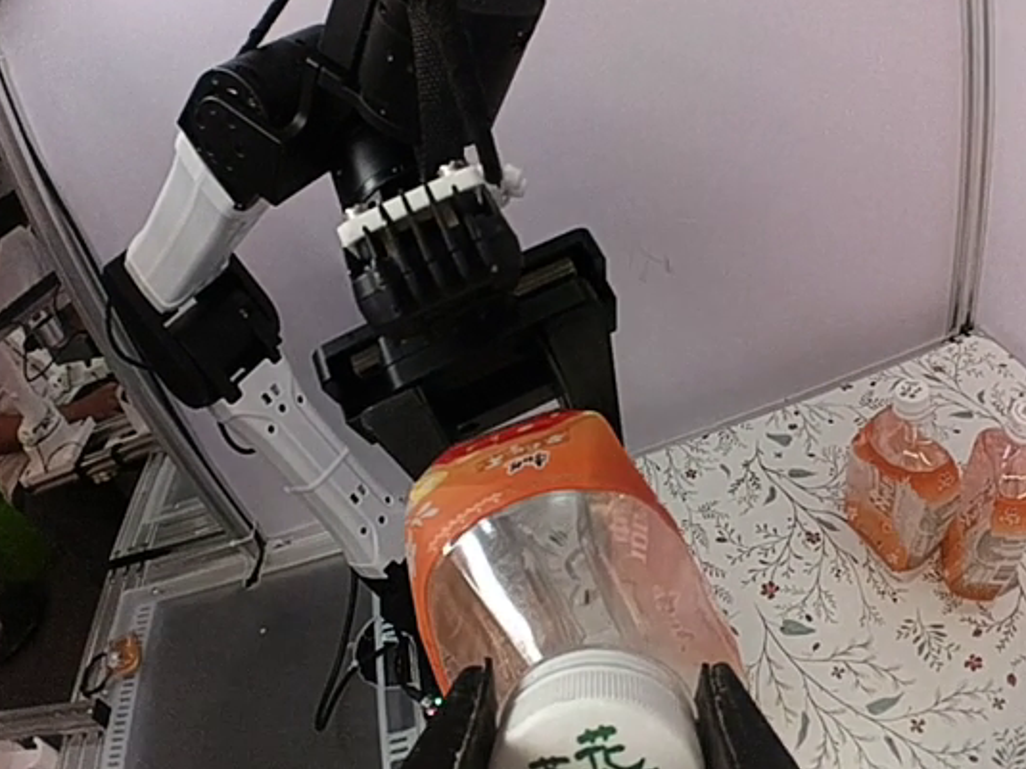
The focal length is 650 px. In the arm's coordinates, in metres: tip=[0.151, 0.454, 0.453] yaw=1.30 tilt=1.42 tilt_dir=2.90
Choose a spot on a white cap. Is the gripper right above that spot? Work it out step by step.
White cap: pixel (599, 722)
Spot straight below the gripper: (596, 693)
Error right in the picture ≈ 0.003 m
Error up in the picture ≈ -0.012 m
Picture right, in the arm's axes = (cos(yaw), sin(yaw)) = (cos(1.30), sin(1.30)) = (0.267, 0.964)
Picture up, in the arm's axes = (-sin(yaw), cos(yaw)) = (-0.964, 0.267)
Move = error right × picture right + error up × picture up = 0.003 × (0.267, 0.964) + (-0.012) × (-0.964, 0.267) = (0.012, 0.000) m
Target = tip + move = (0.151, 0.454) + (0.012, 0.000) = (0.163, 0.454) m
Length of the move = √(0.012² + 0.000²) = 0.012 m
Lined up (within 0.02 m)? 0.012 < 0.02, so yes
